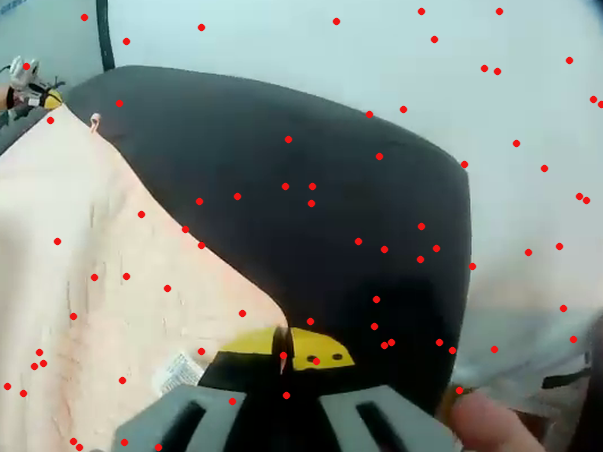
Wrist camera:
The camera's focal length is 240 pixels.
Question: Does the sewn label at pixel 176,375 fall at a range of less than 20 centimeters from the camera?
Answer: Yes.

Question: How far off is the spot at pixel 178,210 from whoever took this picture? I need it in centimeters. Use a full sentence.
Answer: From the lens, the spot at pixel 178,210 is about 16.9 centimeters away.

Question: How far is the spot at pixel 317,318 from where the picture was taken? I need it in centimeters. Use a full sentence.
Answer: Looking through the camera, the spot at pixel 317,318 is about 13.3 centimeters away.

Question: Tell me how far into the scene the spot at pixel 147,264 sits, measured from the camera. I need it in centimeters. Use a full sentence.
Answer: The distance from the camera to the spot at pixel 147,264 is 13.3 centimeters.

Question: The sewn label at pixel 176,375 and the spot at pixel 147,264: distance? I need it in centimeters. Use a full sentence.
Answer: Between the sewn label at pixel 176,375 and the spot at pixel 147,264, the distance is 7.6 centimeters.

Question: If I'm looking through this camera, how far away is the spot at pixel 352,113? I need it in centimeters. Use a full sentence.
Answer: Seen from the camera, the spot at pixel 352,113 lies at a depth of 33.4 centimeters.

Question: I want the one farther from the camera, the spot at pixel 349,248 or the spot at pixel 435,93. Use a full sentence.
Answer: Of the spot at pixel 349,248 and the spot at pixel 435,93, the one sitting further away is the spot at pixel 435,93.

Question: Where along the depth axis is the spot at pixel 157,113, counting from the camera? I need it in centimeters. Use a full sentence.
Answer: The scene depth at the spot at pixel 157,113 is 28.2 centimeters.

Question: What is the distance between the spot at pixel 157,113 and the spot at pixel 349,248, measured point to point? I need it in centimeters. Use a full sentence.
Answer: Measured point to point, the spot at pixel 157,113 and the spot at pixel 349,248 are 33.0 centimeters apart.

